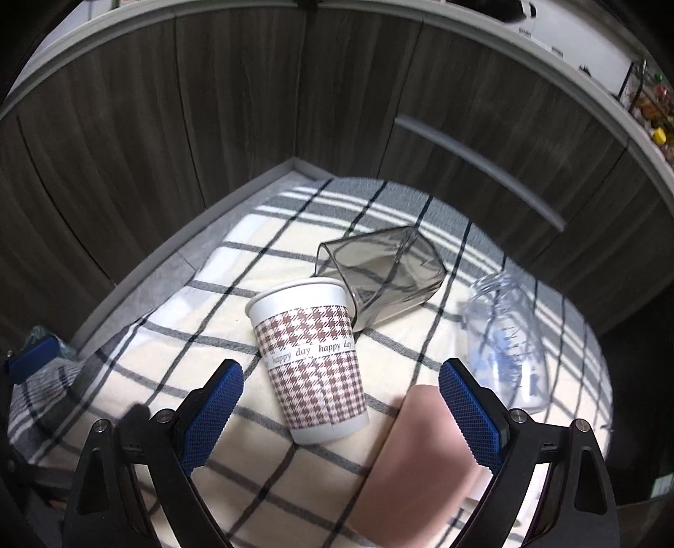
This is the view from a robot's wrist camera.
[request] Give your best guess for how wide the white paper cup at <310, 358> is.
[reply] around 5.7 centimetres
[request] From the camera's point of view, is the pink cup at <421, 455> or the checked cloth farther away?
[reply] the checked cloth
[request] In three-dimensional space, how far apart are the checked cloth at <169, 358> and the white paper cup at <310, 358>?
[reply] around 13.1 centimetres
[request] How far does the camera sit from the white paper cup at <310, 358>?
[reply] around 14.0 centimetres
